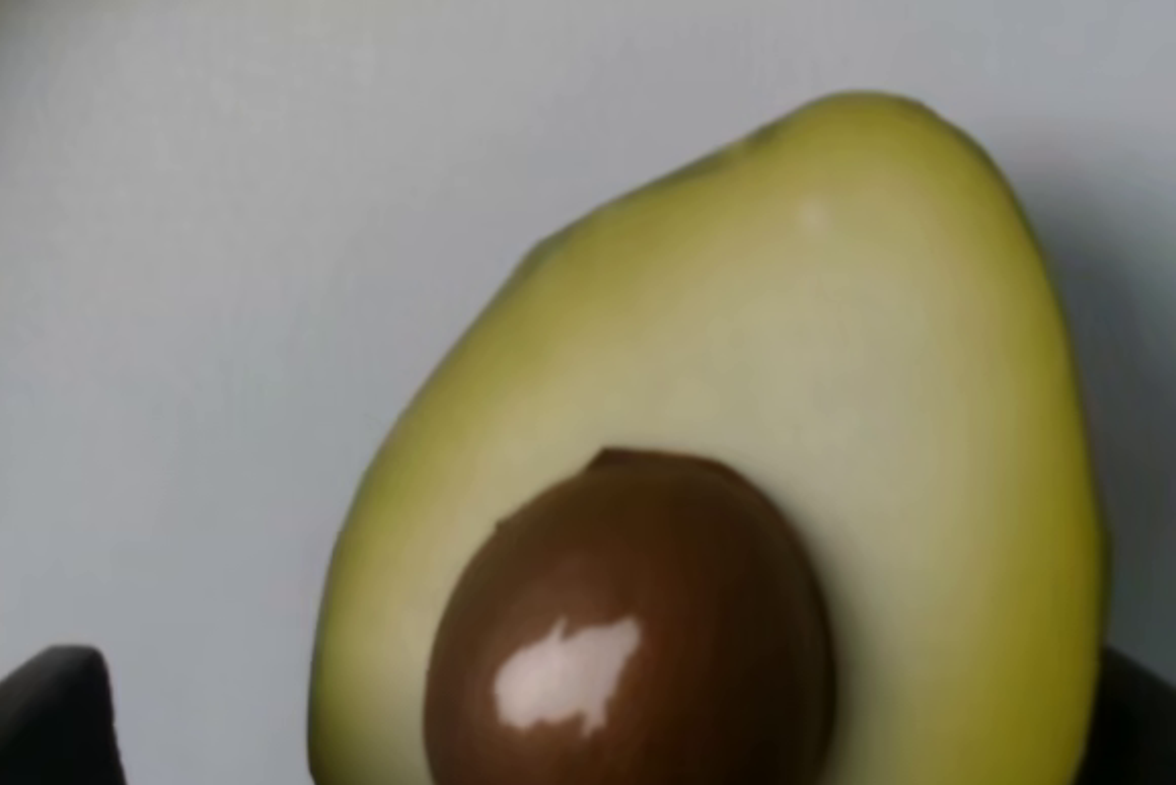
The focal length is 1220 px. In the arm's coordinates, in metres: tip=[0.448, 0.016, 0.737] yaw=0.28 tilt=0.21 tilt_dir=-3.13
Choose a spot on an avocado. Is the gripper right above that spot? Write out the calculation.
Avocado: at (718, 556)
Where the gripper would land: (608, 561)
Error right in the picture ≈ 0.014 m
Error up in the picture ≈ 0.025 m
Picture right, in the arm's axes = (cos(yaw), sin(yaw)) = (cos(0.28), sin(0.28)) = (0.961, 0.276)
Picture up, in the arm's axes = (-sin(yaw), cos(yaw)) = (-0.276, 0.961)
Move = error right × picture right + error up × picture up = 0.014 × (0.961, 0.276) + 0.025 × (-0.276, 0.961) = (0.007, 0.028) m
New position = tip + move = (0.448, 0.016) + (0.007, 0.028) = (0.455, 0.044) m
Distance to move = √(0.007² + 0.028²) = 0.029 m
Lined up (within 0.02 m)? 0.029 ≥ 0.02, so no
